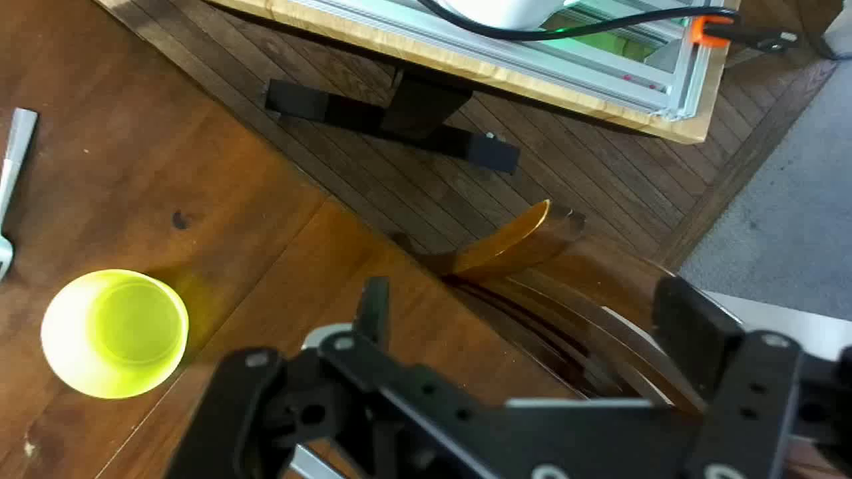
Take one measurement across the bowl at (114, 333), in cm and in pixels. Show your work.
Real size ≈ 12.1 cm
Edge pixels: (100, 399), (126, 270)
Size in the image = √((126 - 100)² + (399 - 270)²) = 132 px
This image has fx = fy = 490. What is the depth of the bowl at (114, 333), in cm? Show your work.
Distance from the camera = focal length × real size / size in the image = 490 × 12.1 / 132 = 44.9 cm
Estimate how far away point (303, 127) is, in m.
1.234
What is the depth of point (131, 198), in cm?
49.0
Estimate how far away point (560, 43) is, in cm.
56.8
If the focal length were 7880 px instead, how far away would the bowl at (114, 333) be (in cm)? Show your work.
Distance from the camera = focal length × real size / size in the image = 7880 × 12.1 / 132 = 722.3 cm
